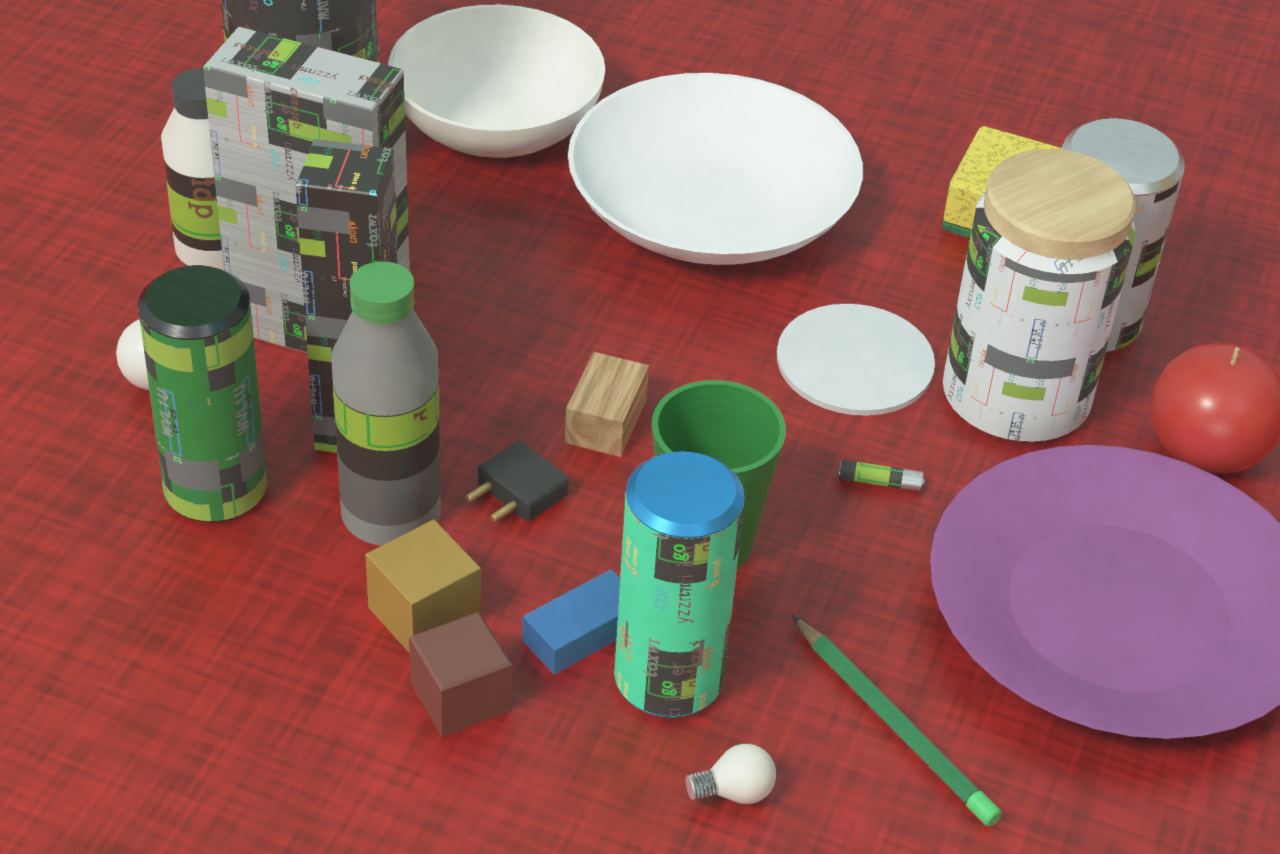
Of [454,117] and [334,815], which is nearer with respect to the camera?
[334,815]

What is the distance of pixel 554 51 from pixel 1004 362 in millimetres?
400

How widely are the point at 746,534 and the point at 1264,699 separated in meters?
0.262

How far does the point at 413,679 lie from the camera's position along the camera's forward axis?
3.556 ft

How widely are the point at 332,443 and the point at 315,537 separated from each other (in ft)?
0.203

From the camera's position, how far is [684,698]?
1.071 meters

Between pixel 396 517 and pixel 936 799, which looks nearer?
pixel 936 799

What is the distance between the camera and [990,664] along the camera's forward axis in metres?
1.092

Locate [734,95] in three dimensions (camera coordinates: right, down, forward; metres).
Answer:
(0.058, -0.205, 1.402)

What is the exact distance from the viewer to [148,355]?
1.092 metres

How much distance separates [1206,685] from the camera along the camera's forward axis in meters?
1.107

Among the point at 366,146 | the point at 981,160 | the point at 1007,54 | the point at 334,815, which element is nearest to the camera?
the point at 334,815

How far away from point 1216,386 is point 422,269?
45.2cm

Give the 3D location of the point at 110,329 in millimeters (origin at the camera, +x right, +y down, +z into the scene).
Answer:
(-295, -54, 1264)

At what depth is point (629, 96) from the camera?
54.59 inches

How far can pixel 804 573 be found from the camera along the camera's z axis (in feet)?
3.795

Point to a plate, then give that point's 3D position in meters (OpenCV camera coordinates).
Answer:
[1116,590], at (0.242, 0.083, 1.153)

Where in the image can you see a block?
[606, 404]

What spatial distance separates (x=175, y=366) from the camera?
3.553 ft
